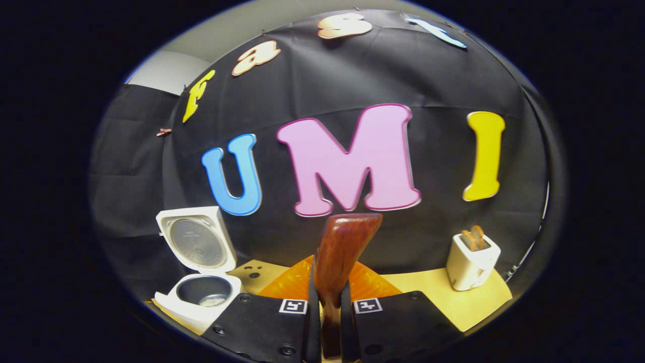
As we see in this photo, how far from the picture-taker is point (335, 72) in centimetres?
34.3

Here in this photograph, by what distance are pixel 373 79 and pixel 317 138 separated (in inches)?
9.83

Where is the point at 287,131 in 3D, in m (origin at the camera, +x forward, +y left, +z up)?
(0.420, 0.103, 0.174)

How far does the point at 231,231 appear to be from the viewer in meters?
0.62

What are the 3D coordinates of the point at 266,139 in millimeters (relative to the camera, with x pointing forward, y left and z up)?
(443, 175, 161)

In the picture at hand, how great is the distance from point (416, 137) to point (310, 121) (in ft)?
0.92

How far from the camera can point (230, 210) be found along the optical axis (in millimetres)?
552

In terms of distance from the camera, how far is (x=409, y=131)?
33.8 cm

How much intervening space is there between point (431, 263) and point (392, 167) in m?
0.46

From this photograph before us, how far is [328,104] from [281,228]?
1.536 ft

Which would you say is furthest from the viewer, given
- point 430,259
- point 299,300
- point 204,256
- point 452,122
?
point 430,259

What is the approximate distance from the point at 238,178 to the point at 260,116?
0.24 metres

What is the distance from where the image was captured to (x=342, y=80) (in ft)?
1.13

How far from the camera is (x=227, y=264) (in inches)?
14.02

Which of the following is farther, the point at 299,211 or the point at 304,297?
the point at 299,211

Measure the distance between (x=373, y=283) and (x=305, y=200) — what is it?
1.292ft

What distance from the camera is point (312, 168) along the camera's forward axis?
1.424 ft

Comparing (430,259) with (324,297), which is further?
(430,259)

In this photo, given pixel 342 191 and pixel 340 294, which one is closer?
pixel 340 294

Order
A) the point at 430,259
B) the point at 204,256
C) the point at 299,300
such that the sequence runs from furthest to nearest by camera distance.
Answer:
1. the point at 430,259
2. the point at 204,256
3. the point at 299,300

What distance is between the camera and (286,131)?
421 millimetres

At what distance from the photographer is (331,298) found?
0.08 metres

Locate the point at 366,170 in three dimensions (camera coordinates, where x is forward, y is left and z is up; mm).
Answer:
(398, -106, 46)
